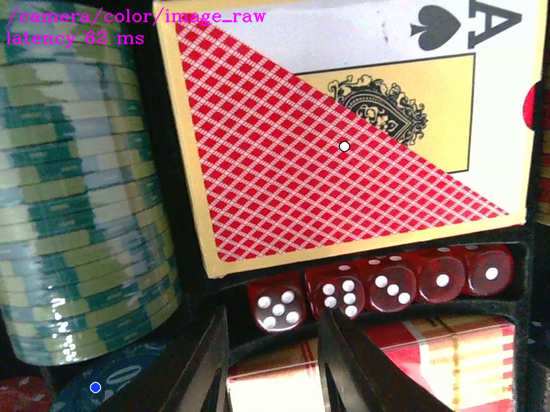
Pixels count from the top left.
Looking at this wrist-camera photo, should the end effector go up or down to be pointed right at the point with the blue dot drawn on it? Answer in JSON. {"estimate": "down"}
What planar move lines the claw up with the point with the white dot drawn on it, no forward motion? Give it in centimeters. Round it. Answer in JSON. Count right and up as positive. {"right_cm": 2, "up_cm": 5}
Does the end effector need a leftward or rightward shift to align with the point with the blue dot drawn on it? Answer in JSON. {"estimate": "left"}
